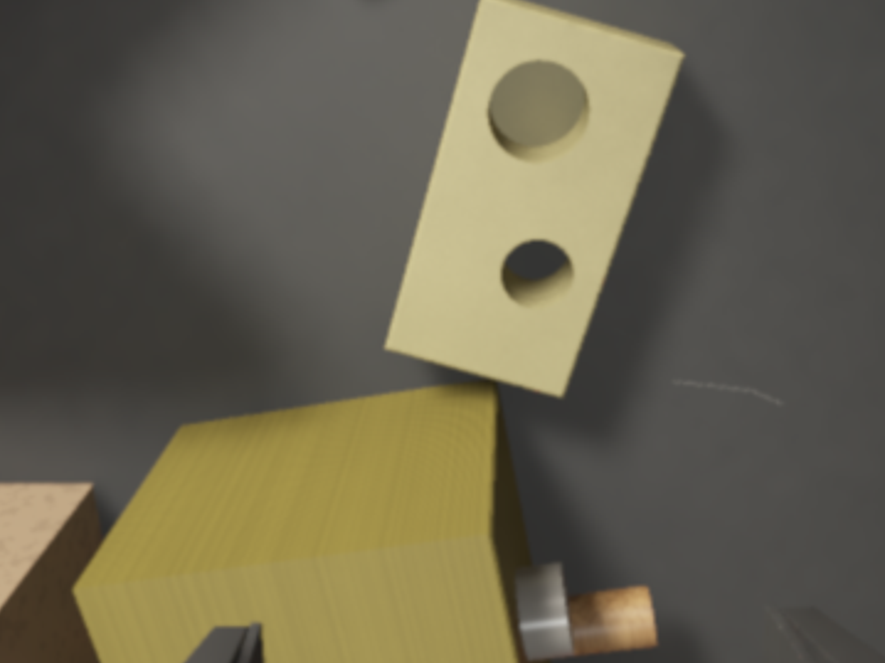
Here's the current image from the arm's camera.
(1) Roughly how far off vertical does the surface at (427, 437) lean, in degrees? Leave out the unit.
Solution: 0
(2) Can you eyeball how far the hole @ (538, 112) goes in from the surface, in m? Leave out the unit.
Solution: 0.014
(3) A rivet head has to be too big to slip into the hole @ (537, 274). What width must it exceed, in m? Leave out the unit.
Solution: 0.013
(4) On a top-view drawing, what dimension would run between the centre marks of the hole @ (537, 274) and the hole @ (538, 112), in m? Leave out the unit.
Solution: 0.028
